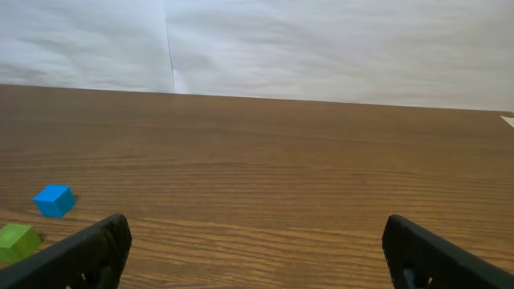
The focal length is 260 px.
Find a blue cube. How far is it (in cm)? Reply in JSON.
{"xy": [55, 200], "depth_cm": 30.4}
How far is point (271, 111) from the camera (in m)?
0.58
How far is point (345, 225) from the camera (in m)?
0.32
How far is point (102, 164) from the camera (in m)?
0.40
